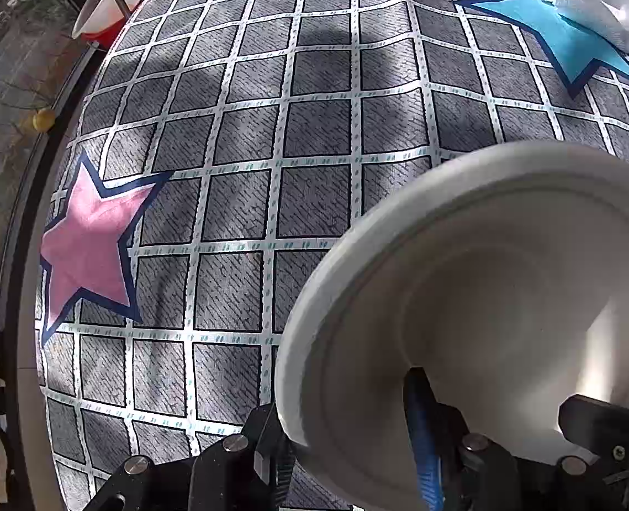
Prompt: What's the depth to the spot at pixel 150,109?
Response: Around 20.3 centimetres.

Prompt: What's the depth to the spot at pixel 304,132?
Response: Around 17.9 centimetres.

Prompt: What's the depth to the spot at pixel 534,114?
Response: Around 16.1 centimetres.

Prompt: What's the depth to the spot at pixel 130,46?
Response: Around 22.4 centimetres.

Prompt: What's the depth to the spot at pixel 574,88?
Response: Around 16.2 centimetres.

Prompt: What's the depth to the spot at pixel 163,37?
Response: Around 22.4 centimetres.

